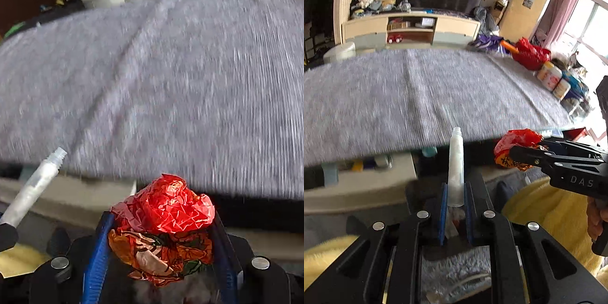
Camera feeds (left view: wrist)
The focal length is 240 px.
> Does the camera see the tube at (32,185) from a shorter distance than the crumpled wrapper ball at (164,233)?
no
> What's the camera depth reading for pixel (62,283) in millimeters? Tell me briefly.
Somewhere near 72 mm.
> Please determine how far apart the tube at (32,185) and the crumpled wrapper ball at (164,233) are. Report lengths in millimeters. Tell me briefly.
Looks like 101 mm.
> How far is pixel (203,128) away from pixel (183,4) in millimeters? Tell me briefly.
About 296 mm apart.
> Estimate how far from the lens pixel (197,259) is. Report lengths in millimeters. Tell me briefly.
Estimated at 109 mm.
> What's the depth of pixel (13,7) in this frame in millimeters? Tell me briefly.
1681 mm.
